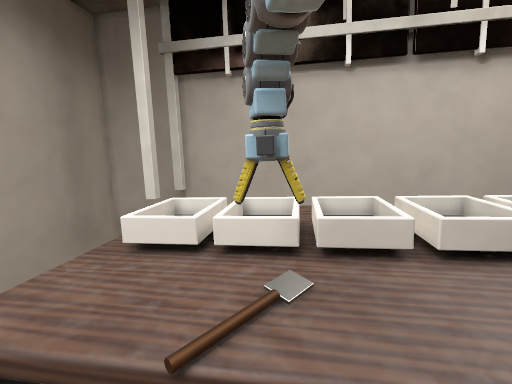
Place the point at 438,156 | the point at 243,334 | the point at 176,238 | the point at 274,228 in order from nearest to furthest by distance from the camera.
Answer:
1. the point at 243,334
2. the point at 274,228
3. the point at 176,238
4. the point at 438,156

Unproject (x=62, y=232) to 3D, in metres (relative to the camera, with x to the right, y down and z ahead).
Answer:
(-1.435, 0.300, 2.011)

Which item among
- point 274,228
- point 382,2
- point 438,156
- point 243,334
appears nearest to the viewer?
point 243,334

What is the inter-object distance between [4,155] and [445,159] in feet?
9.77

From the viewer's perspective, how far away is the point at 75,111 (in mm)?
2139

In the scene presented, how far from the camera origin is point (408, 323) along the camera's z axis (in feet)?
1.58

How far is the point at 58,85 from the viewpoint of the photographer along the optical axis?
1.99m

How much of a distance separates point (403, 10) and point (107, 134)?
8.395ft

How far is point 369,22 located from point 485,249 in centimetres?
180.9

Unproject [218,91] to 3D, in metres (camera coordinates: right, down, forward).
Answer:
(-0.312, -0.836, 2.257)

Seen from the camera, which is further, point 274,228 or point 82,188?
point 82,188

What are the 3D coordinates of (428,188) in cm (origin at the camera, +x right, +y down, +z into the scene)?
(134.3, -2.7, 211.2)

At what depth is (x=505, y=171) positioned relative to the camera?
2.01 meters

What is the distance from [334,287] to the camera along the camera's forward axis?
2.019 ft

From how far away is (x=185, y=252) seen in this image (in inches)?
34.15

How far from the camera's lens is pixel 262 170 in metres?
2.30

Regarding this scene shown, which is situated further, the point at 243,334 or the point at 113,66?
the point at 113,66

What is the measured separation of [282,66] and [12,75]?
203.3 centimetres

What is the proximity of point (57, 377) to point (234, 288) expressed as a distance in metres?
0.34

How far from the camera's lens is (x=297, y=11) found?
1.110 ft

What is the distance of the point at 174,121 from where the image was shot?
2265 mm

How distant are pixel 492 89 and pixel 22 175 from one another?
3.25 meters

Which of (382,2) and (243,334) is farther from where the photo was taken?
(382,2)
